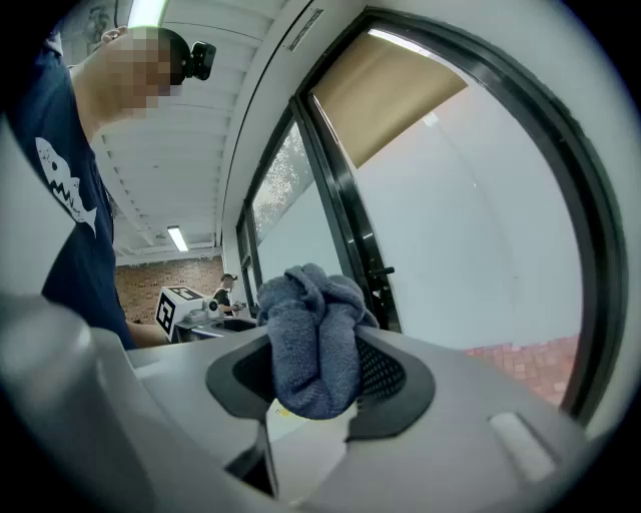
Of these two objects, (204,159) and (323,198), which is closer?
(323,198)

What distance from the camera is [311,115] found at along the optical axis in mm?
833

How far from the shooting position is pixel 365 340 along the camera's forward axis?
0.256 ft

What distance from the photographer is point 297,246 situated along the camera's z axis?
46.19 inches

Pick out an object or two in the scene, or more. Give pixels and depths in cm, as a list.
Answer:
- handle (383,270): 52.5 cm

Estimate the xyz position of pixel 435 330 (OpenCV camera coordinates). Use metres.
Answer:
(0.419, 0.288, 0.439)

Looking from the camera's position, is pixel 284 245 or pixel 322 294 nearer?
pixel 322 294

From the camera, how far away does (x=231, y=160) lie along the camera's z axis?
1490 millimetres

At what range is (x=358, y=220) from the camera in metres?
0.66

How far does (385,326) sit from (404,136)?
781 mm

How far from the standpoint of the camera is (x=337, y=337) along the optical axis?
7.8 centimetres

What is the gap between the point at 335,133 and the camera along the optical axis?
28.58 inches

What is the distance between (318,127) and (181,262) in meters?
4.33

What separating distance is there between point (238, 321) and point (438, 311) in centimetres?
60.2

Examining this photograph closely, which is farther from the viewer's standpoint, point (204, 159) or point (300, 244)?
point (204, 159)

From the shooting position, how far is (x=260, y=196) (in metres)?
1.77

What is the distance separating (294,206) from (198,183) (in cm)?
173.9

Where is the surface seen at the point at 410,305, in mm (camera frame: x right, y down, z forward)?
(346, 207, 517)
